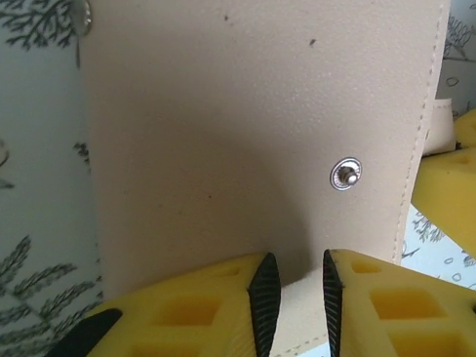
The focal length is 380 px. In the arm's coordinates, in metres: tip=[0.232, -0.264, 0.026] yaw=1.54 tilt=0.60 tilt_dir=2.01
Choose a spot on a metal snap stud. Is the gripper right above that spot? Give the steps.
Metal snap stud: at (347, 170)
Going straight down, the gripper lands at: (294, 264)
Error right in the image ≈ 0.012 m
Error up in the image ≈ 0.023 m
Image right, in the arm's axes = (cos(yaw), sin(yaw)) = (cos(1.54), sin(1.54)) = (0.031, 1.000)
Image up, in the arm's axes = (-sin(yaw), cos(yaw)) = (-1.000, 0.031)
Move = error right · image right + error up · image up = 0.012 · (0.031, 1.000) + 0.023 · (-1.000, 0.031) = (-0.023, 0.013) m
Target = tip + move = (0.232, -0.264) + (-0.023, 0.013) = (0.209, -0.251) m
Distance to move = √((-0.023)² + 0.013²) = 0.026 m
Lined up (within 0.02 m)? 0.026 ≥ 0.02, so no
